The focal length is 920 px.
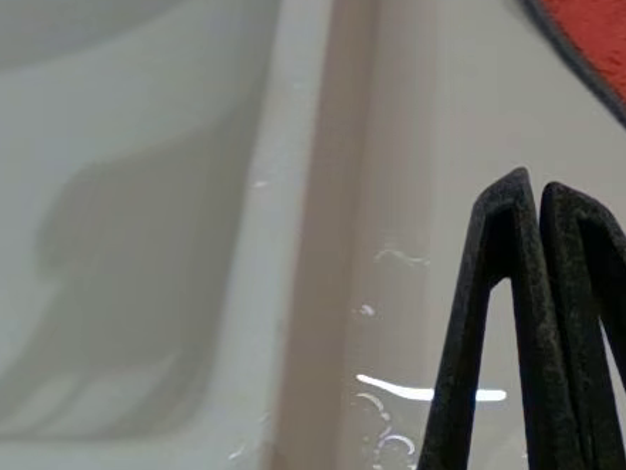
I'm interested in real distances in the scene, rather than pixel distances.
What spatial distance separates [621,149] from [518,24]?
63 millimetres

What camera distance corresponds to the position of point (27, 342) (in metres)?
0.312

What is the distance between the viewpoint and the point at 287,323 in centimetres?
20.8

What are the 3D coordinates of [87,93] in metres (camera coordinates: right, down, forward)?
(-0.084, -0.054, 0.370)

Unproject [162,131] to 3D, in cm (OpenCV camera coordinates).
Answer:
(-5.1, -3.7, 34.0)

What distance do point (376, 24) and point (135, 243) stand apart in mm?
112

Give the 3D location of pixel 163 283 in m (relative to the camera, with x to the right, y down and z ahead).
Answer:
(-0.046, 0.016, 0.309)

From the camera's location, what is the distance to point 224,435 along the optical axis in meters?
0.193

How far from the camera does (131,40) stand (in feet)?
1.231

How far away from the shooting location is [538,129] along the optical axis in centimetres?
29.4

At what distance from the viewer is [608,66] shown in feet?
0.964

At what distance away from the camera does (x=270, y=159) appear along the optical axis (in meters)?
0.232

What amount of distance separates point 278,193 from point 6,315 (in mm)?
137

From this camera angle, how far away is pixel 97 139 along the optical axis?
35.3 centimetres

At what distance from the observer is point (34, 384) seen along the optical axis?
0.302 metres

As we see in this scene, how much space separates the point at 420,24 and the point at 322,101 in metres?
0.094
